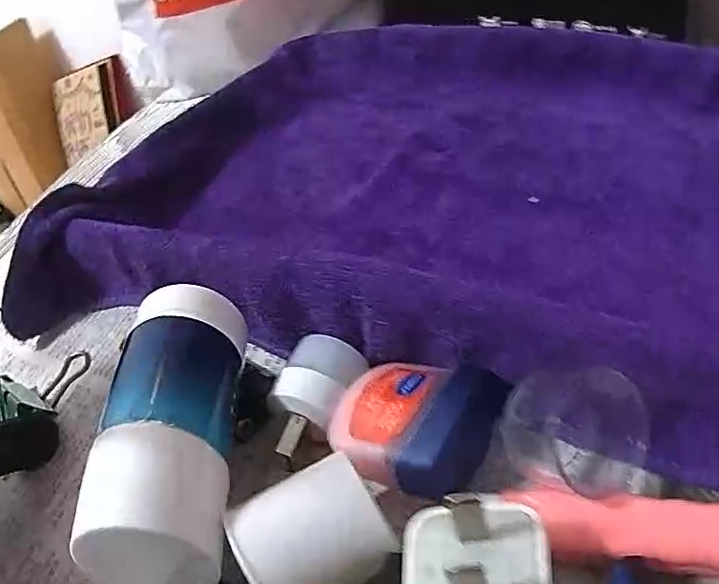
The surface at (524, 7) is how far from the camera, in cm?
Roughly 34 cm

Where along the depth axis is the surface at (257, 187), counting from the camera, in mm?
Roughly 282 mm

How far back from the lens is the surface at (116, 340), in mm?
Roughly 230 mm

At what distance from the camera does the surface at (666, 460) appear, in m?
Roughly 0.12 m

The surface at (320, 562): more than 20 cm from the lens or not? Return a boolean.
False

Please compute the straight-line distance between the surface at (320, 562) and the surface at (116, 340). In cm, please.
Roughly 16 cm

